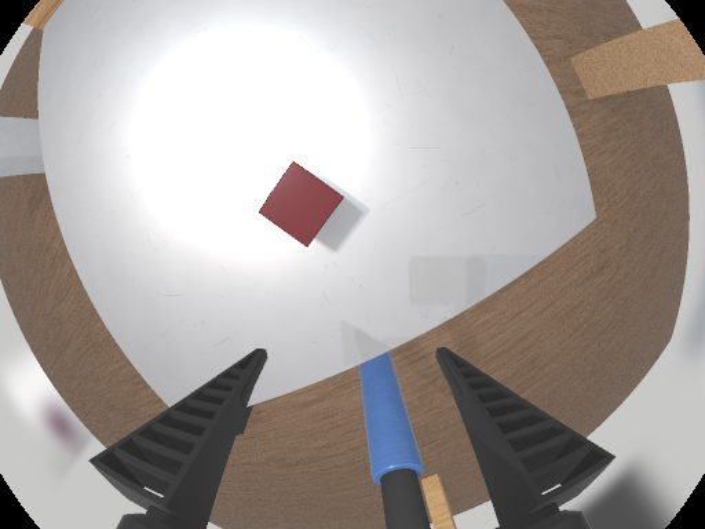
Judging by eye, the cube at (300, 204) is 6.9 inches from the camera.
Straight-line distance, pixel (215, 153) to pixel (355, 480): 96.5 inches.
The estimated depth of pixel (267, 316) from the camera is 9.7 inches.
The camera's distance to pixel (205, 261) comes out to 9.0 inches.
Given pixel (215, 153) and pixel (355, 480), the farther one from the lens is pixel (355, 480).
The depth of pixel (117, 105) is 6.6 inches.
